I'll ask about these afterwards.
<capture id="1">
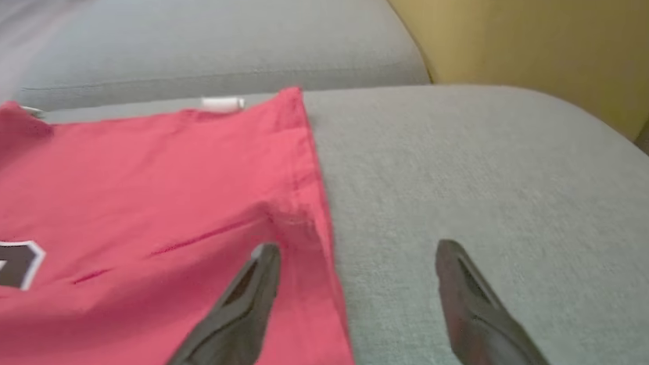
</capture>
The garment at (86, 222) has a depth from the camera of 21.2 cm.
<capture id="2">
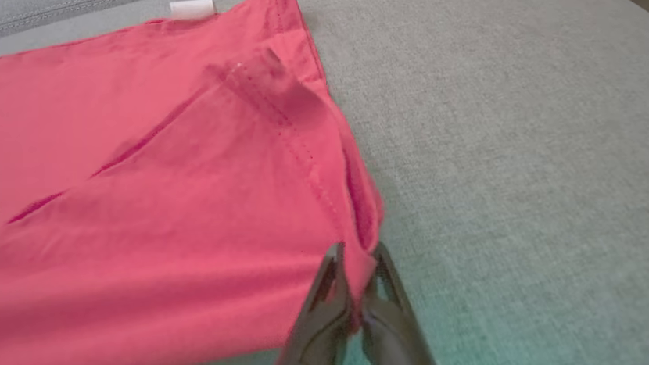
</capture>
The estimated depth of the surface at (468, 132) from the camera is 17.2 cm.
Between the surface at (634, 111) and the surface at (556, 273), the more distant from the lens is the surface at (634, 111).
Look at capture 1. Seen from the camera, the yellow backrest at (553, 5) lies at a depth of 42.3 cm.
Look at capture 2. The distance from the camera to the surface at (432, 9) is 25.4 cm.
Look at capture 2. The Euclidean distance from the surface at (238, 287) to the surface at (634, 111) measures 19.4 cm.
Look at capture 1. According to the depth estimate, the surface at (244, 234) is 15.1 cm from the camera.
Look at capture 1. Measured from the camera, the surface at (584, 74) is 47.1 cm away.
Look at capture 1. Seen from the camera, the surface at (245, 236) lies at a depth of 15.2 cm.
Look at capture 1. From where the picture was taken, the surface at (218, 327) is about 7.7 cm away.
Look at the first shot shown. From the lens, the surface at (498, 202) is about 22.5 cm away.
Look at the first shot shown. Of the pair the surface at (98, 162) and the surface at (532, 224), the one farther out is the surface at (98, 162).
